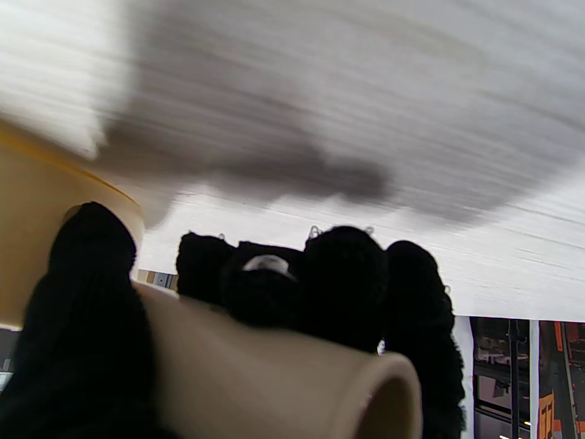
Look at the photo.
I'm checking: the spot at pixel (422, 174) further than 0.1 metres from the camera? no
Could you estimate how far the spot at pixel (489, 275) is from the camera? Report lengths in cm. 19.3 centimetres or so.
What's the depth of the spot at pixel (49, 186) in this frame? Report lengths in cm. Somewhere near 9.5 centimetres.
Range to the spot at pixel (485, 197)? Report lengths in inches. Roughly 3.7 inches from the viewpoint.
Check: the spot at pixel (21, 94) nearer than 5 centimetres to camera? no
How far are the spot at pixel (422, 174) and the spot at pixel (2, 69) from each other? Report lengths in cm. It's about 9.6 centimetres.
